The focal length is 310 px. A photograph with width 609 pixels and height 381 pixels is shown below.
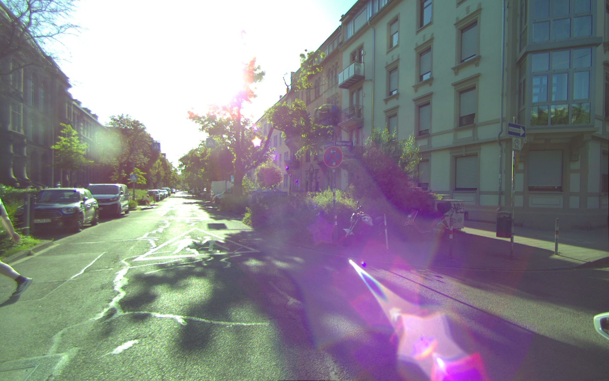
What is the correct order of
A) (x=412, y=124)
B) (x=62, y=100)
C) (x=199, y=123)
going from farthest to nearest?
(x=62, y=100), (x=199, y=123), (x=412, y=124)

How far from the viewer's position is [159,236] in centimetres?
932

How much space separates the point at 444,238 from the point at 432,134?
10.8m

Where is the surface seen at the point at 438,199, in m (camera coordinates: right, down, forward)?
(4.26, 0.21, 10.10)

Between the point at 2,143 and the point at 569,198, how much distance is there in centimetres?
4485

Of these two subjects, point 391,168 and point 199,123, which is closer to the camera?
point 391,168

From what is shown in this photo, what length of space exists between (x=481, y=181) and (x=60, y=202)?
1785cm

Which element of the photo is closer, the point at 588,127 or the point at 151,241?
the point at 151,241

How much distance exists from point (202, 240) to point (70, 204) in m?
5.95

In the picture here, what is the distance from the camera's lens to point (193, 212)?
57.2 ft

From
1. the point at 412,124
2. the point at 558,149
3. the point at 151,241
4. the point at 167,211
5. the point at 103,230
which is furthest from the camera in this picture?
the point at 412,124

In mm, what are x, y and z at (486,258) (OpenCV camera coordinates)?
(4299, 1502, 7463)

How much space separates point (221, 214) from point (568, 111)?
653 inches

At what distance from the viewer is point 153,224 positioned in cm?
1181

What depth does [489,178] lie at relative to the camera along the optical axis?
597 inches

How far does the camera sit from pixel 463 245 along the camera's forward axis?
877 centimetres

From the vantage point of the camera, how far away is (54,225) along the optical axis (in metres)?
11.4

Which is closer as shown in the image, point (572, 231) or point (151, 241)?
point (151, 241)

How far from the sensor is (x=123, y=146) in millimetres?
34778

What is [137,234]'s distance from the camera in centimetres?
966

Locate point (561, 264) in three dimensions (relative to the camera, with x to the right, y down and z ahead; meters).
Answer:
(5.86, 1.59, 7.18)

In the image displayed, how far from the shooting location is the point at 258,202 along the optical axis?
12851 millimetres

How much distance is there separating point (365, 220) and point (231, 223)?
248 inches
